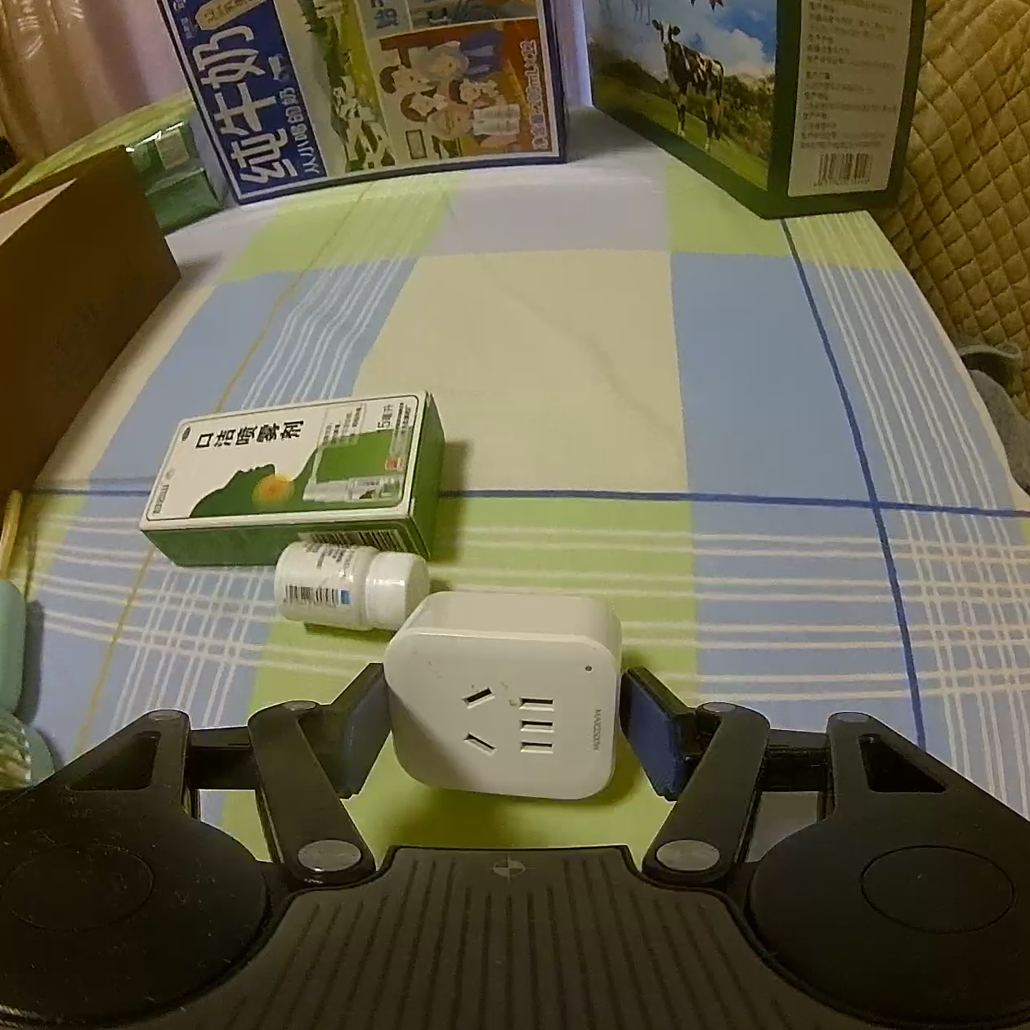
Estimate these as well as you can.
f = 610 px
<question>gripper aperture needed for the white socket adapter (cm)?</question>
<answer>4.9 cm</answer>
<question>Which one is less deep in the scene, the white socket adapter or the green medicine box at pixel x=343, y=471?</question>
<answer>The white socket adapter</answer>
